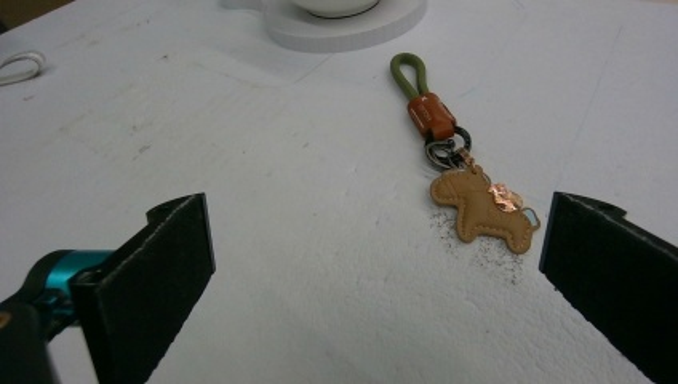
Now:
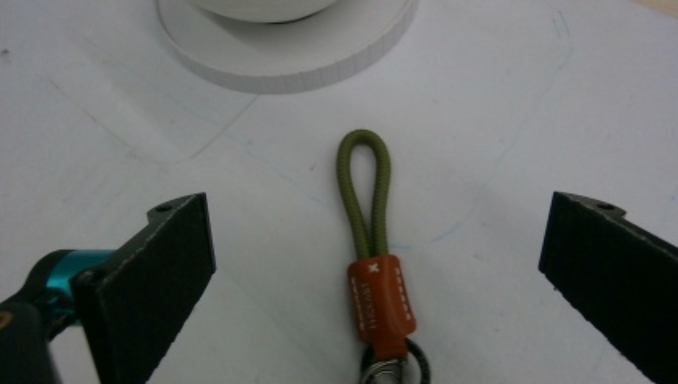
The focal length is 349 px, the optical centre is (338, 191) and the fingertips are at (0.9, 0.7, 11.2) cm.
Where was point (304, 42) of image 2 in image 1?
[361, 21]
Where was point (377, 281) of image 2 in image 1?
[427, 102]
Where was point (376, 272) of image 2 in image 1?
[426, 99]
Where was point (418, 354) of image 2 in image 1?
[463, 134]
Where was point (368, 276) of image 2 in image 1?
[421, 101]
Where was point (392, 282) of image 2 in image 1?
[436, 102]
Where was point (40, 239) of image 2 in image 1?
[200, 127]
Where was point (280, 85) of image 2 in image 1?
[348, 42]
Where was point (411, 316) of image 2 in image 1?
[452, 117]
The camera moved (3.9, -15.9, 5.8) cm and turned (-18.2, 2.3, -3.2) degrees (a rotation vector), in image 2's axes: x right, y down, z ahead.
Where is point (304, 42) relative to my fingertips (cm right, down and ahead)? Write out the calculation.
In image 1: (361, 21)
Lens distortion: small
Without the rotation = (361, 21) rotated by (18.2, -2.3, 3.2) degrees = (366, -145)
Disparity in y = -145 - 42 = -187 px
Pixels from centre = -145 - 191 = -336 px
Depth = (focal length * move down - pixels from centre * move ahead) / disparity = (349 * (-15.9) - (-336) * 5.8) / (-187) = (-5549.1 - (-1948.8)) / (-187) = -3600.3 / (-187) = 19.3 cm
Right of the camera = (x - centre x) * depth / focal length = (304 - 338) * 19.3 / 349 = -1.9 cm
Down from the camera = (y - centre y) * depth / focal length = (42 - 191) * 19.3 / 349 = -8.2 cm
Offset = (right, down, depth) - fingertips = (-1.9, -8.2, 19.3) - (0.9, 0.7, 11.2) = (-2.8, -8.9, 8.1) cm
If I closed now, would that point be between the fingertips? no
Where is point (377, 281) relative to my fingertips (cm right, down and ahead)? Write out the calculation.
In image 1: (427, 102)
Lens distortion: small
Without the rotation = (427, 102) rotated by (18.2, -2.3, 3.2) degrees = (433, -24)
Disparity in y = -24 - 281 = -305 px
Pixels from centre = -24 - 191 = -215 px
Depth = (focal length * move down - pixels from centre * move ahead) / disparity = (349 * (-15.9) - (-215) * 5.8) / (-305) = (-5549.1 - (-1247)) / (-305) = -4302.1 / (-305) = 14.1 cm
Right of the camera = (x - centre x) * depth / focal length = (377 - 338) * 14.1 / 349 = 1.6 cm
Down from the camera = (y - centre y) * depth / focal length = (281 - 191) * 14.1 / 349 = 3.6 cm
Offset = (right, down, depth) - fingertips = (1.6, 3.6, 14.1) - (0.9, 0.7, 11.2) = (0.7, 2.9, 2.9) cm
If I closed now, would that point be between the fingertips? no
